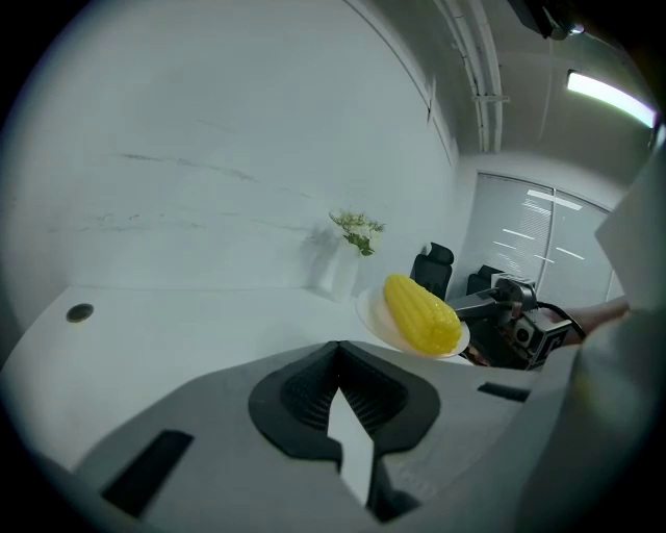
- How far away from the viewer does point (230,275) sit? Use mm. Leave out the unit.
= 407
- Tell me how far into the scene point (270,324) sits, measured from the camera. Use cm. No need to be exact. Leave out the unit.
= 33
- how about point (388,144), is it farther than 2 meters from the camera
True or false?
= False
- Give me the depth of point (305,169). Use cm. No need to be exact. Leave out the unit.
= 46
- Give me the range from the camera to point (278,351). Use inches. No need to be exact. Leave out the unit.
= 10
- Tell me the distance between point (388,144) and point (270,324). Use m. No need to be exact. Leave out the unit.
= 0.94
